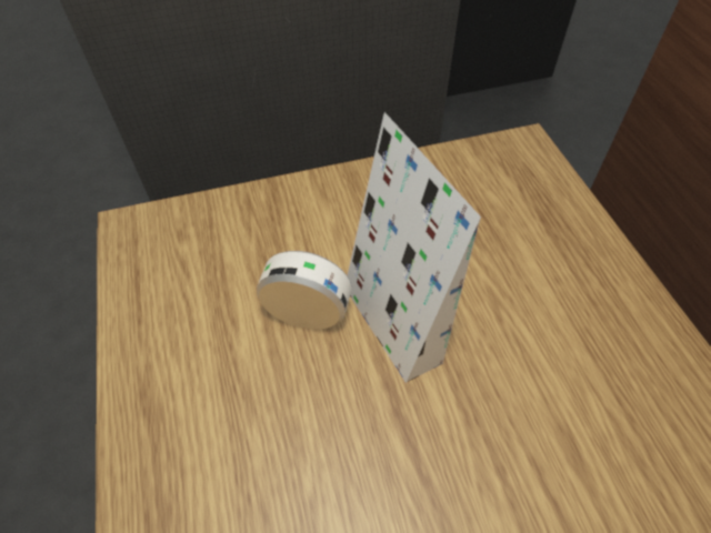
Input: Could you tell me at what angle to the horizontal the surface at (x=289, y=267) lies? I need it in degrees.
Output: 12
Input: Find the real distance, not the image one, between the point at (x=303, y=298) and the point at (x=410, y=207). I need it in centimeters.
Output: 13.5
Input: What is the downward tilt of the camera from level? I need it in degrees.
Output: 53
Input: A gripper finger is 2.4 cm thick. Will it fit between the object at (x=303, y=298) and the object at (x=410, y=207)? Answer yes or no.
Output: no
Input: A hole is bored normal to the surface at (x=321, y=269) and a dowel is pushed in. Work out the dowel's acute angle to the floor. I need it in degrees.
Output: 64
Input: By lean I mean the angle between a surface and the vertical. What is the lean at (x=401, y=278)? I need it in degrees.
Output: 11
